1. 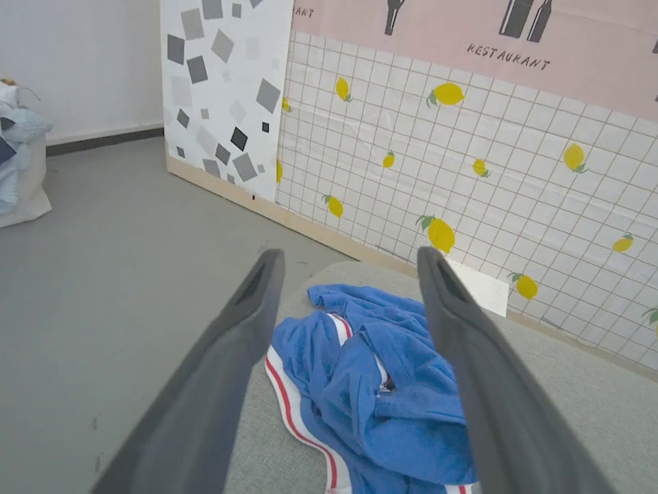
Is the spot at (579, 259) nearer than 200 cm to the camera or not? yes
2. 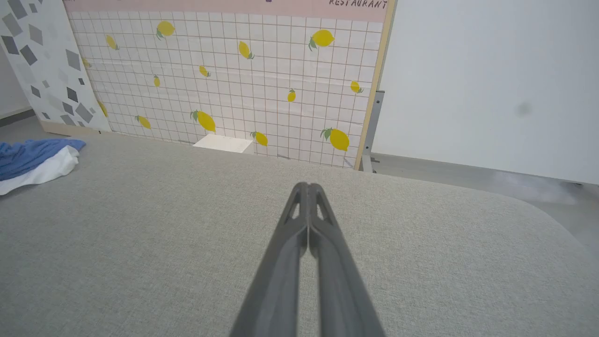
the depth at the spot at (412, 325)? 21.1 cm
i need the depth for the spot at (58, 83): 107.5 cm
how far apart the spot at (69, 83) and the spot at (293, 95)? 111.1 cm
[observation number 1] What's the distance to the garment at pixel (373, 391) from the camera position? 22.1 cm
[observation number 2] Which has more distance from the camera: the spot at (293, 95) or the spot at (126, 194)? the spot at (293, 95)
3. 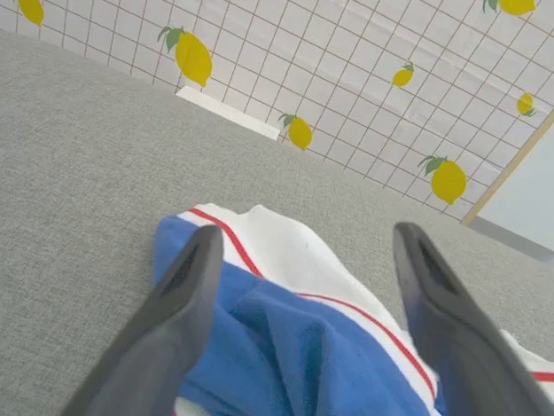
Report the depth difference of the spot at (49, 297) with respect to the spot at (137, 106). -16.3 cm
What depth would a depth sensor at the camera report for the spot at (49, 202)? 23.2 cm
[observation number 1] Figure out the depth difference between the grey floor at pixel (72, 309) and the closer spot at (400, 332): 52.1 cm
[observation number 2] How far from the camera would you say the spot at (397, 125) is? 103.4 cm
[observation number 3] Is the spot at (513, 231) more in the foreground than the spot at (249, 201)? no
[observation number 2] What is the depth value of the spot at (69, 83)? 106.0 cm
